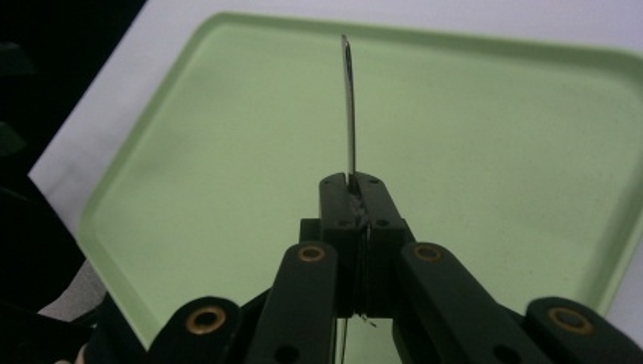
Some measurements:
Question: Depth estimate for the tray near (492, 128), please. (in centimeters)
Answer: 17.3

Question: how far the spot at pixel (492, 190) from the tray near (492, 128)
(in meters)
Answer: 0.035

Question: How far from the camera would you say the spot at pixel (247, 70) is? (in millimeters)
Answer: 294

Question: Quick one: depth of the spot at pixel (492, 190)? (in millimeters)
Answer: 163

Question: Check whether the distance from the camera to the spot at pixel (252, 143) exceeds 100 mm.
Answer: Yes

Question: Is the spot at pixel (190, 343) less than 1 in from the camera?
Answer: No

